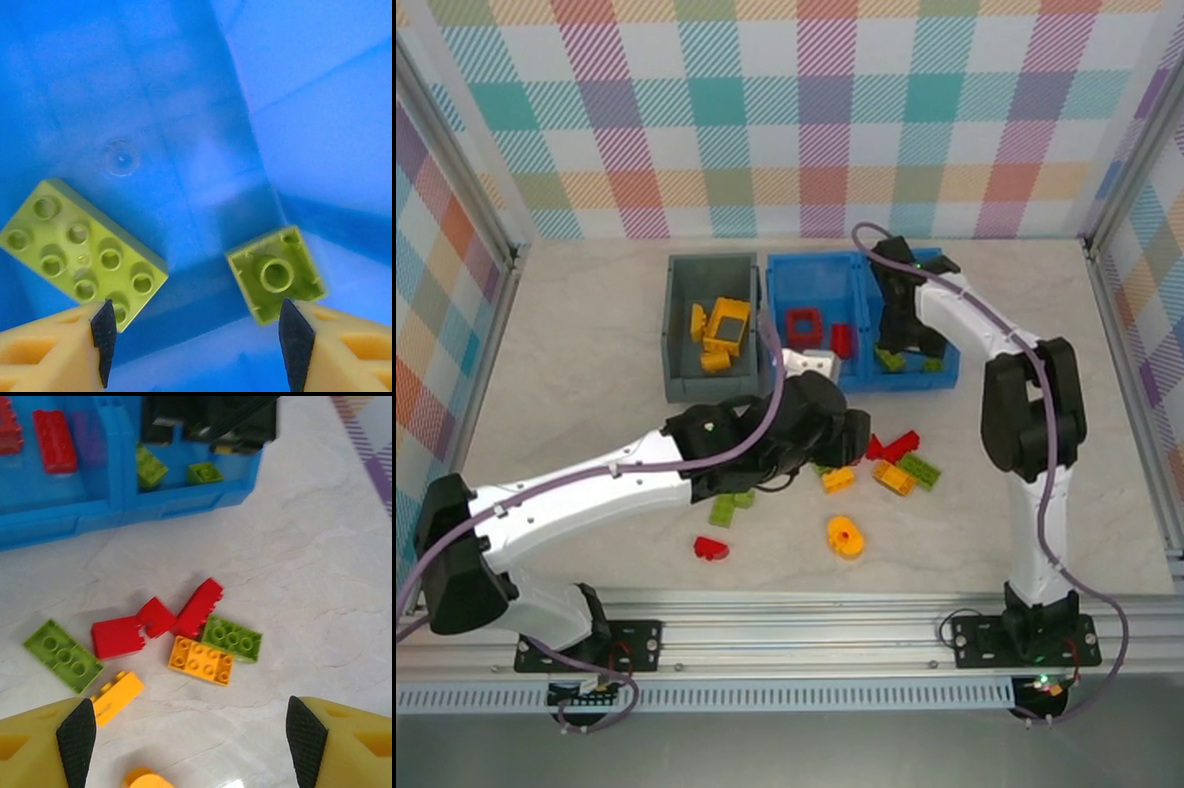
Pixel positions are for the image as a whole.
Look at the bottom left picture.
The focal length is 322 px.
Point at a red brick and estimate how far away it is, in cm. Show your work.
Position in the image: (56, 441)
Endpoints: (39, 444), (71, 437)
Size in pixels = sqrt((71 - 39)^2 + (444 - 437)^2) = 33 px
Real size: about 3.4 cm
Depth = focal length * real size / size in pixels = 322 * 3.4 / 33 = 33.2 cm
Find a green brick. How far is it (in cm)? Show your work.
Position in the image: (64, 655)
Endpoints: (37, 631), (93, 681)
Size in pixels = sqrt((93 - 37)^2 + (681 - 631)^2) = 75 px
Real size: about 6.3 cm
Depth = focal length * real size / size in pixels = 322 * 6.3 / 75 = 27.0 cm
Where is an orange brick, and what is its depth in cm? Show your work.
Position in the image: (201, 661)
Endpoints: (171, 651), (230, 670)
Size in pixels = sqrt((230 - 171)^2 + (670 - 651)^2) = 62 px
Real size: about 6.3 cm
Depth = focal length * real size / size in pixels = 322 * 6.3 / 62 = 32.7 cm
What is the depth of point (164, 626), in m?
0.297
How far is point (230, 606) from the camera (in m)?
0.363
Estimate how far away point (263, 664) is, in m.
0.354
